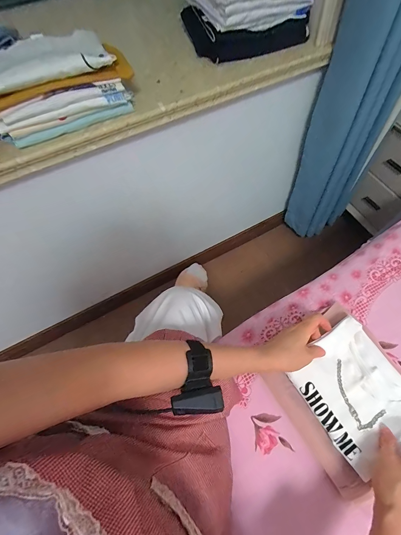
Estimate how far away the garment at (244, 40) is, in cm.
70.8
